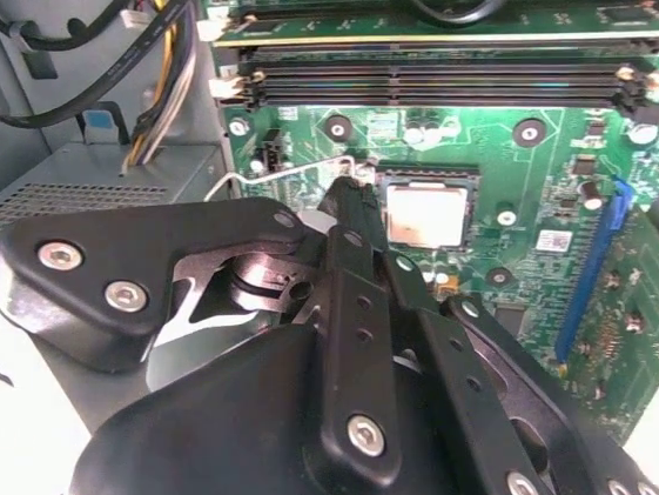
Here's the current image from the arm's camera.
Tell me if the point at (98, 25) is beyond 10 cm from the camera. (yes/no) Yes
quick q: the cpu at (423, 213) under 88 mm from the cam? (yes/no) No
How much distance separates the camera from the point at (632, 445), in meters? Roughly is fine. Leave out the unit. 0.17
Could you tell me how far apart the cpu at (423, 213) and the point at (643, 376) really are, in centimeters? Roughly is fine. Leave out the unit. 10
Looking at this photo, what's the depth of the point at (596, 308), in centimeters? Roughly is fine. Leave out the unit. 20
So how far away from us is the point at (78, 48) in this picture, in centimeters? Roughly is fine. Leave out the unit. 20
